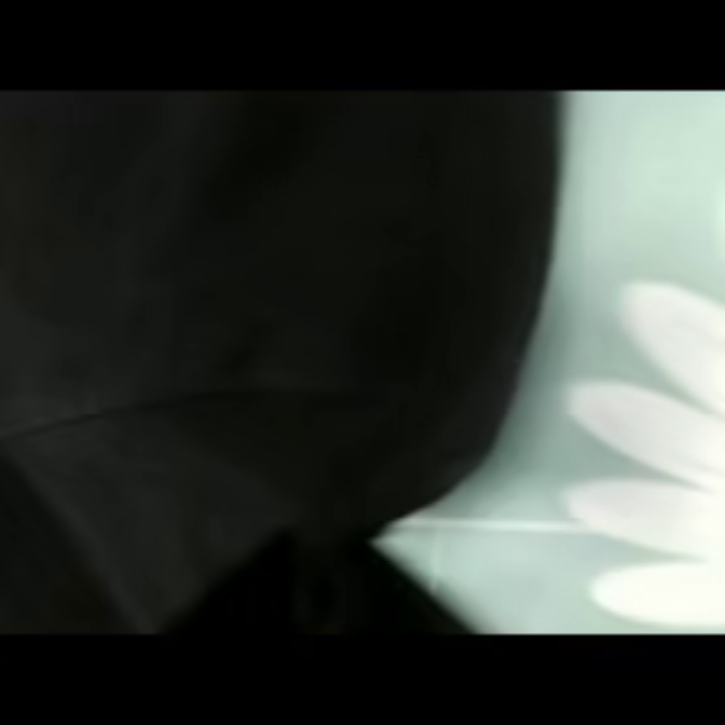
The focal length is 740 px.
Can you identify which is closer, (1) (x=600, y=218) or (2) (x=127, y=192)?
(1) (x=600, y=218)

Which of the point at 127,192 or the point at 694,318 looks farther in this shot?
the point at 127,192

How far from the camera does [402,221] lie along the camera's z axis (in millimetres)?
142

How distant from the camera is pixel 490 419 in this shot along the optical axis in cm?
15.1

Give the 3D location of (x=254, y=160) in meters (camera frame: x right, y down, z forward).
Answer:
(-0.012, -0.049, 0.150)

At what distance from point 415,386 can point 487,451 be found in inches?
0.79

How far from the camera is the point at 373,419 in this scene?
0.542ft

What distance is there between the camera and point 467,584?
0.597ft

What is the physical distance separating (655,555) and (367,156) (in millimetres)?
97

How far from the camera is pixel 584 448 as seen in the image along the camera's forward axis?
0.146 metres

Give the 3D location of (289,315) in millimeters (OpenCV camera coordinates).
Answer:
(-6, -19, 164)

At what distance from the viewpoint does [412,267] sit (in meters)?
0.146

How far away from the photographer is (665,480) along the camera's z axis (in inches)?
5.54

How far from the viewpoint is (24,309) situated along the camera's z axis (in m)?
0.207

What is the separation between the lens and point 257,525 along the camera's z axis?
0.195 metres

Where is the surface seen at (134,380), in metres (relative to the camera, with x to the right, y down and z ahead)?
(-0.048, -0.006, 0.197)

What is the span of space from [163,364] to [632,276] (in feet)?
0.371

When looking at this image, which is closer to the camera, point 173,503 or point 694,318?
point 694,318

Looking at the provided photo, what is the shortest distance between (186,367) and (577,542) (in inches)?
3.94

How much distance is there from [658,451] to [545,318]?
33 mm

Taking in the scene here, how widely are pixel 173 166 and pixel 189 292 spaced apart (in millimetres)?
29
